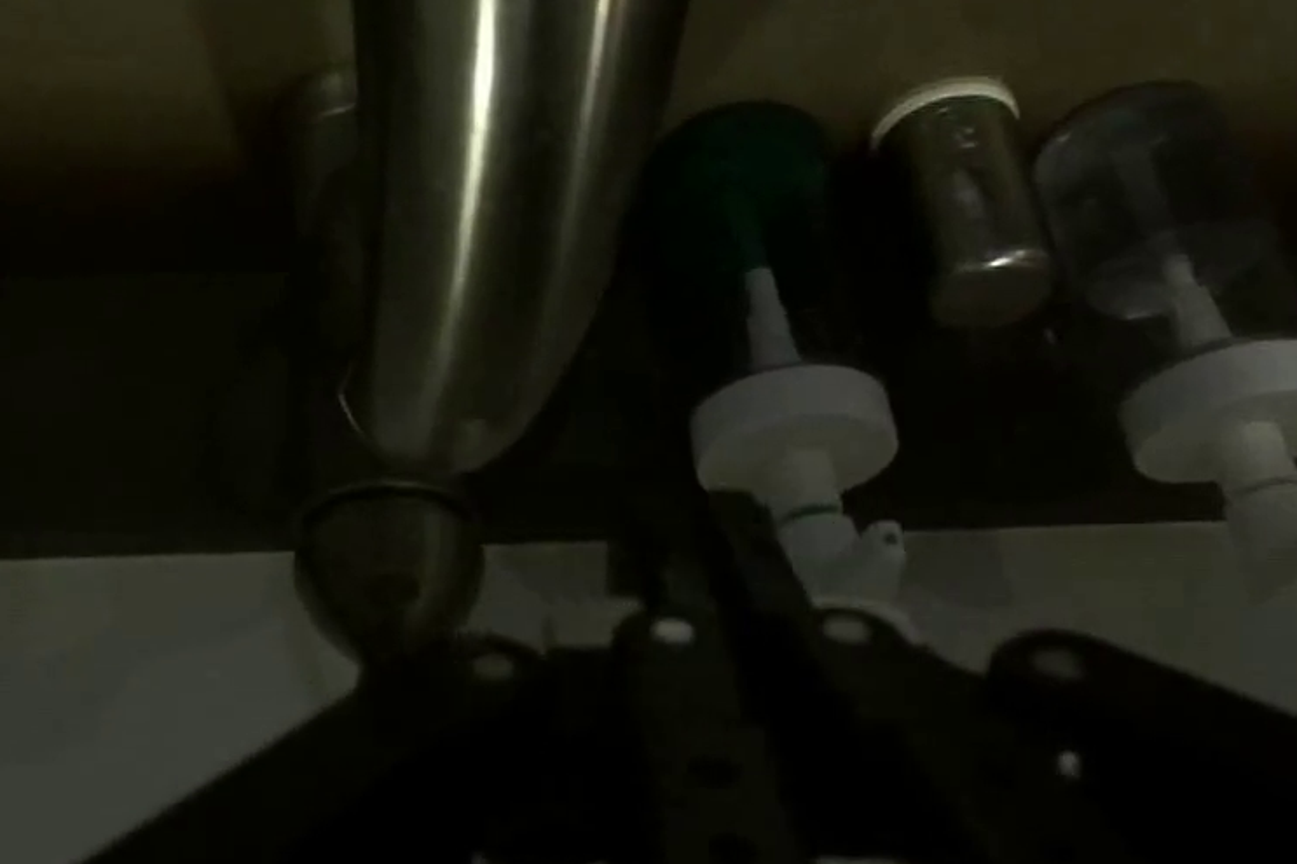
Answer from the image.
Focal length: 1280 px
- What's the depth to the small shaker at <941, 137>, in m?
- Approximately 0.398 m.
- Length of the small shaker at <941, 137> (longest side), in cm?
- Approximately 7.9 cm.
